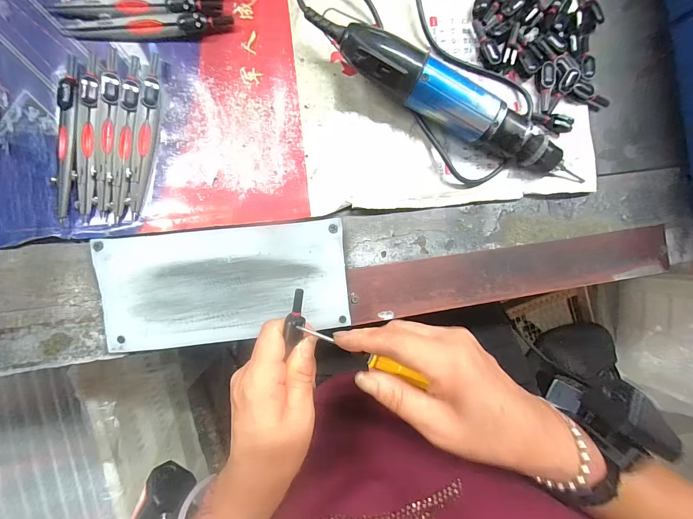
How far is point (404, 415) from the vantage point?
0.657 feet

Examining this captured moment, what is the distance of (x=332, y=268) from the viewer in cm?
27.1

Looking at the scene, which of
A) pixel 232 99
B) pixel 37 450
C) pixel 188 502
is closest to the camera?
pixel 188 502

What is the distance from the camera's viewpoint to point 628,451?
0.658 ft

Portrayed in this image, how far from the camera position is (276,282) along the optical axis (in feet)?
0.874

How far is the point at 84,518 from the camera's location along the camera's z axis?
556 millimetres

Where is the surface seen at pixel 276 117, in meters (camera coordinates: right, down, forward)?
(-0.060, -0.123, 0.272)

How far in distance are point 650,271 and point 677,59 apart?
205 millimetres

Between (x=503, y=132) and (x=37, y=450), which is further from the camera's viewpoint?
(x=37, y=450)

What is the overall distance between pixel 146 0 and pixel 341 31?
0.161 metres

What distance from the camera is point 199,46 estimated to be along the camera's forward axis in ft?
0.872

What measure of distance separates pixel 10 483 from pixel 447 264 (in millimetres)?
790

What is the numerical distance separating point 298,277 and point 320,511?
169 millimetres

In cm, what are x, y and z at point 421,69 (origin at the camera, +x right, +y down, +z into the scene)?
(5.8, -14.6, 24.1)

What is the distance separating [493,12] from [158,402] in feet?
2.374

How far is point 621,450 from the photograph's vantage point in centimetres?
20.3

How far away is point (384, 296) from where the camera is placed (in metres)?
0.284

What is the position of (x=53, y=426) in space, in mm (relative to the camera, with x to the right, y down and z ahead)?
(-502, 286, 538)

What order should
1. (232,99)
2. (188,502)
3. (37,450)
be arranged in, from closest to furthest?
(188,502)
(232,99)
(37,450)

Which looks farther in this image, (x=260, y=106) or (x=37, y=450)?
(x=37, y=450)

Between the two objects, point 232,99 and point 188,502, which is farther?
point 232,99

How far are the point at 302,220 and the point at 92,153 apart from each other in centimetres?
17.2

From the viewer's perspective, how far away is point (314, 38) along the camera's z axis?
0.899 ft
